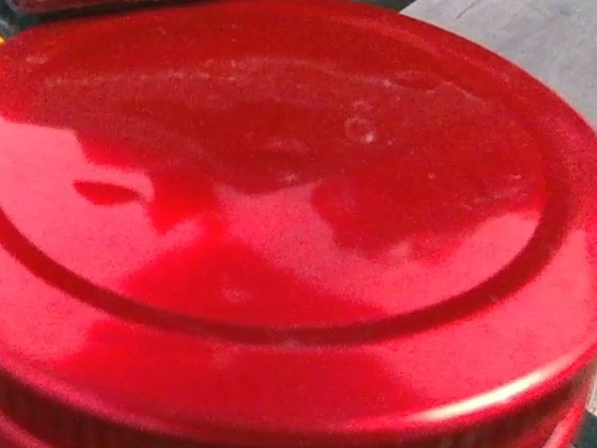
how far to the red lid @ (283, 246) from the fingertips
The fingertips are 0.054 m from the red lid @ (283, 246).
